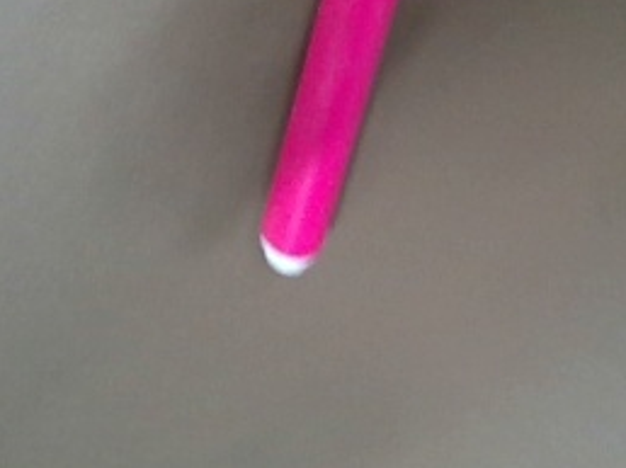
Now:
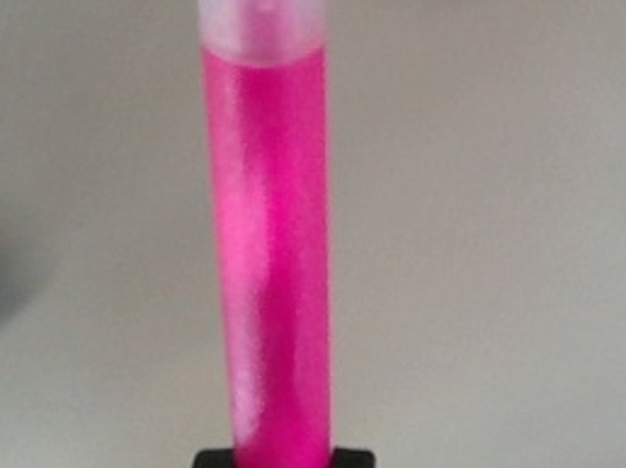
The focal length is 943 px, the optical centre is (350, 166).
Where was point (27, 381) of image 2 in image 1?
out of view
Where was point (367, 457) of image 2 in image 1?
on the gripper
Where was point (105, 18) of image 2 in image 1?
[2, 416]
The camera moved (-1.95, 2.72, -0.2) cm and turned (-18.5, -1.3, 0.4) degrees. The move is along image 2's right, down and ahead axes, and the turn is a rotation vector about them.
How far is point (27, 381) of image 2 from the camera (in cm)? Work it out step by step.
Same point in image 1: out of view, so can't triangulate
Estimated depth: about 43.0 cm
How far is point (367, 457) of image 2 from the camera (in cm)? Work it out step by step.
Same point in image 1: it moves with the camera, so can't triangulate
Estimated depth: about 15.6 cm
